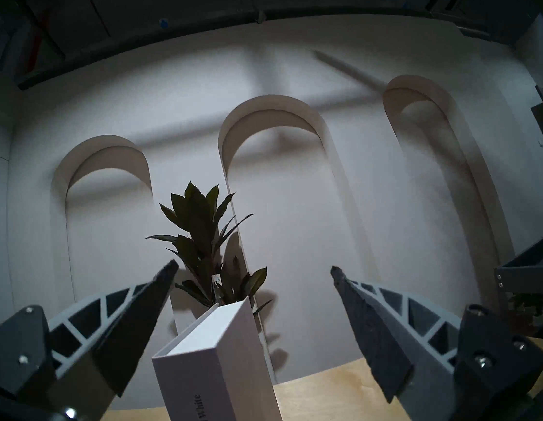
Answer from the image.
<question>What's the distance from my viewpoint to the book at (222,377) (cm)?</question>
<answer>Approx. 11.9 cm.</answer>
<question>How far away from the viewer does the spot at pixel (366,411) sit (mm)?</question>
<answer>Approx. 354 mm.</answer>
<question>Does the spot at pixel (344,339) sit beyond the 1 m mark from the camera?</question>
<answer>Yep.</answer>
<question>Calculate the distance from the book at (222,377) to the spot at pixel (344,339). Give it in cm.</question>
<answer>Approx. 172.1 cm.</answer>
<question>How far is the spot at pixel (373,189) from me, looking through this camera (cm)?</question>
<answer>Approx. 160.4 cm.</answer>
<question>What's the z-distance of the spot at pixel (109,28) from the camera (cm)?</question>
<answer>Approx. 280.4 cm.</answer>
